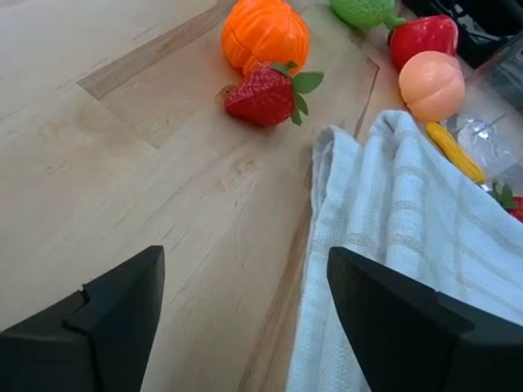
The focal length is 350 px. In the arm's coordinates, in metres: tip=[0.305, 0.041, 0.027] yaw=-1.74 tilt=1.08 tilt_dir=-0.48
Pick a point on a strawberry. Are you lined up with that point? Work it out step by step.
Strawberry: pixel (264, 101)
Going straight down, the gripper lands at: (206, 291)
Offset right in the picture ≈ 0.018 m
Offset up in the picture ≈ 0.093 m
Picture right, in the arm's axes = (cos(yaw), sin(yaw)) = (cos(-1.74), sin(-1.74)) = (-0.168, -0.986)
Picture up, in the arm's axes = (-sin(yaw), cos(yaw)) = (0.986, -0.168)
Move = offset right × picture right + offset up × picture up = 0.018 × (-0.168, -0.986) + 0.093 × (0.986, -0.168) = (0.089, -0.033) m
New position = tip + move = (0.305, 0.041) + (0.089, -0.033) = (0.394, 0.008) m
Length of the move = √(0.089² + (-0.033)²) = 0.095 m
Lined up (within 0.02 m)? 0.095 ≥ 0.02, so no
